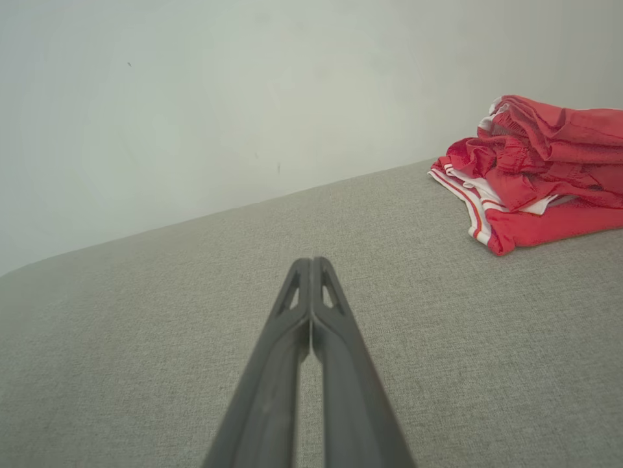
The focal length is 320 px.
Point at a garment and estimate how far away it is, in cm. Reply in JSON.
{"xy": [575, 172], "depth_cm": 24.3}
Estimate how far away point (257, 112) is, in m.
0.582
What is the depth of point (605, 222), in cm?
23.9
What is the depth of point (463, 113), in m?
0.574
